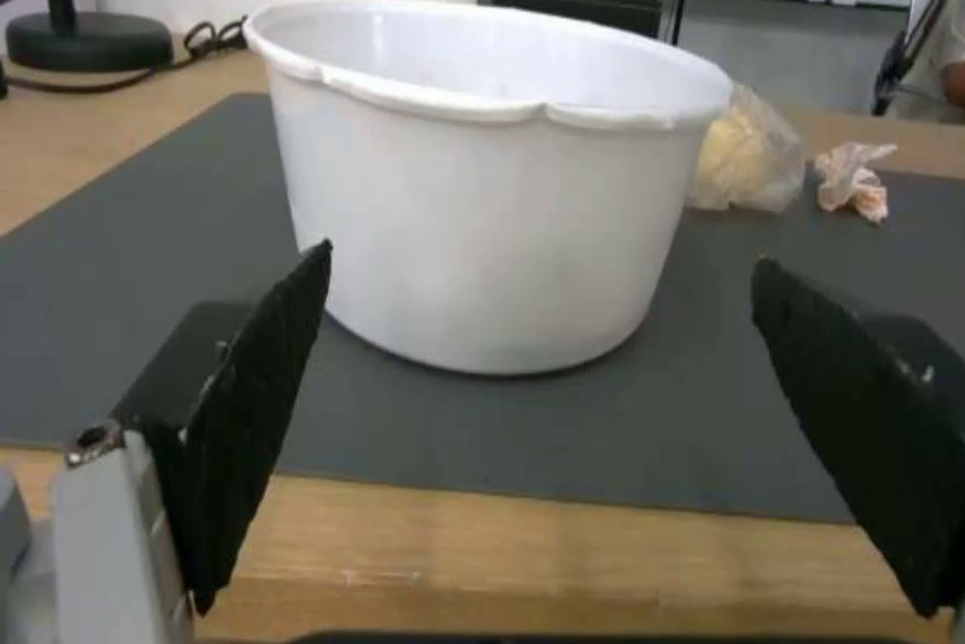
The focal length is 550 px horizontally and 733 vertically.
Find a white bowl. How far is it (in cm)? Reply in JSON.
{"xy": [488, 172], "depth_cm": 18.6}
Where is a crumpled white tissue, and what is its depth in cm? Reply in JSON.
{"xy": [852, 181], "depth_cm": 43.8}
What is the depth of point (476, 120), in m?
0.18
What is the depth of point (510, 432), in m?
0.21
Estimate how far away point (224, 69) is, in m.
0.61
